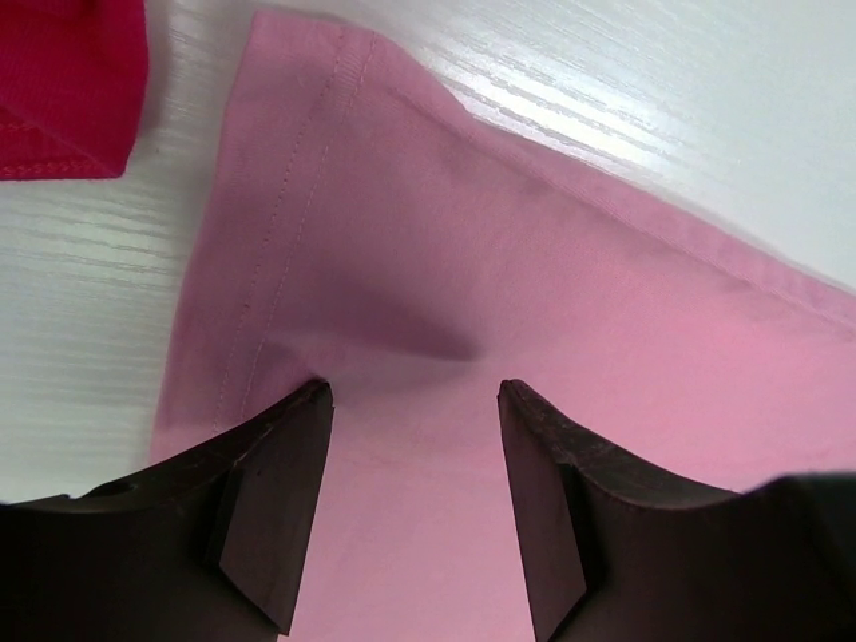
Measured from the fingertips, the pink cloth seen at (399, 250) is 39 mm away.
